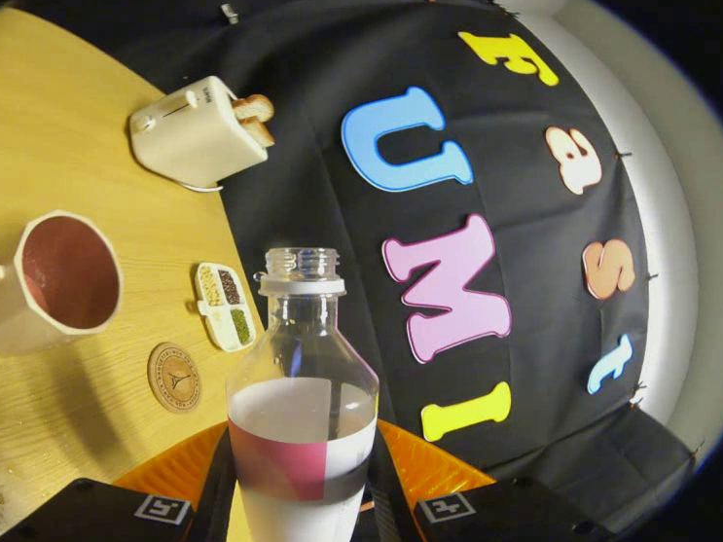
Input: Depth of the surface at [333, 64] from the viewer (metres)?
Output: Roughly 0.729 metres
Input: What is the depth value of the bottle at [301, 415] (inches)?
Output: Roughly 3.4 inches
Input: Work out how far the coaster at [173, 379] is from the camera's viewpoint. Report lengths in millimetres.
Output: Roughly 256 millimetres
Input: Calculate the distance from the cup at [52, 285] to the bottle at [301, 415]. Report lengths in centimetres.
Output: Roughly 18.5 centimetres
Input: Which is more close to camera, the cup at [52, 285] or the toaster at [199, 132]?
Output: The cup
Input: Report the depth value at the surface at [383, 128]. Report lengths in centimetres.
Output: Roughly 74.5 centimetres
